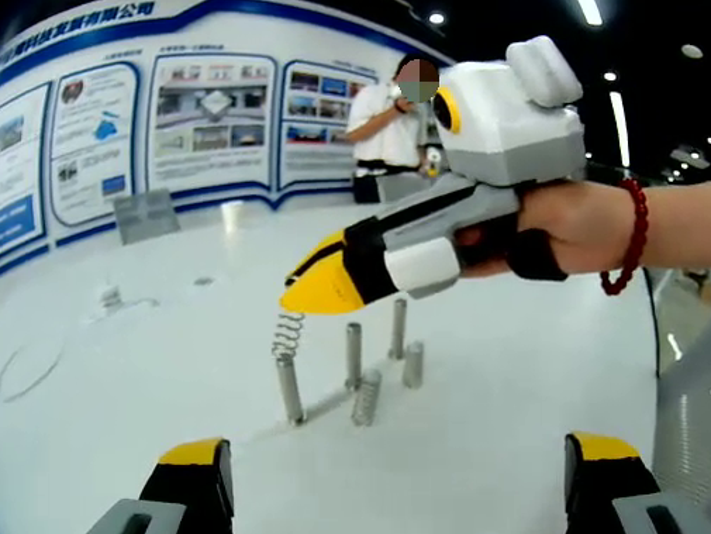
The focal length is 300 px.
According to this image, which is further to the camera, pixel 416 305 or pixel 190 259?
pixel 190 259

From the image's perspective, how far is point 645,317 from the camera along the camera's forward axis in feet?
1.095

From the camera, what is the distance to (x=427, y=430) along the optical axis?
0.611ft

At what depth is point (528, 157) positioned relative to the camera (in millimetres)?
110

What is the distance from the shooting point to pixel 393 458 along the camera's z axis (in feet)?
0.539

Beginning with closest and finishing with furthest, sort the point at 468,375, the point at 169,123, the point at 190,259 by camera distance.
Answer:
the point at 468,375 → the point at 190,259 → the point at 169,123

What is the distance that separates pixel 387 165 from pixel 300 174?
103.0 cm

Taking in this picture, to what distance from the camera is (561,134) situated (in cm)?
10.4

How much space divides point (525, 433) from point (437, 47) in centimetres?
390.4

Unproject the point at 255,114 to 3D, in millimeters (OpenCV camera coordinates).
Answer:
(-776, -1153, 1963)

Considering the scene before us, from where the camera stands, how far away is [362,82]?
2.422 meters

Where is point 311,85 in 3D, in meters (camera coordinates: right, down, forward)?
(-0.402, -1.513, 2.142)

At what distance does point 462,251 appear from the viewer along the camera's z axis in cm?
13.9

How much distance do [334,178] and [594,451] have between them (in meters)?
2.692

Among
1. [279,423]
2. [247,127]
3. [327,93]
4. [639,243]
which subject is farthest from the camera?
[327,93]

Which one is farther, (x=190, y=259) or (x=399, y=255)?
(x=190, y=259)

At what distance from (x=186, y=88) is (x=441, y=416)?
7.555 ft

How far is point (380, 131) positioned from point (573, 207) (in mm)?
1571

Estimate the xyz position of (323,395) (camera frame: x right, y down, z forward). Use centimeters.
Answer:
(-2.8, 10.3, 22.6)

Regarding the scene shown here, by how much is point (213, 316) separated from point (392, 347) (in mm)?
234

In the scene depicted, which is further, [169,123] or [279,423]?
[169,123]

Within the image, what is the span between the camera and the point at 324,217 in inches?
40.31

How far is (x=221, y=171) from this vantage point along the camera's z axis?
6.408 feet
